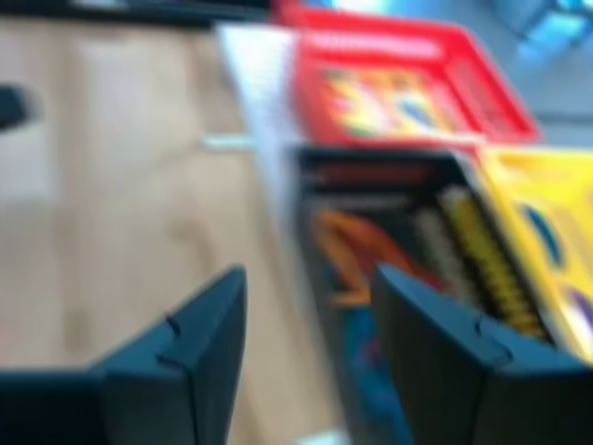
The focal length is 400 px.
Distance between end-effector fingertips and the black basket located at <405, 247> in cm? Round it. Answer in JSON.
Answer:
{"estimate_cm": 15}
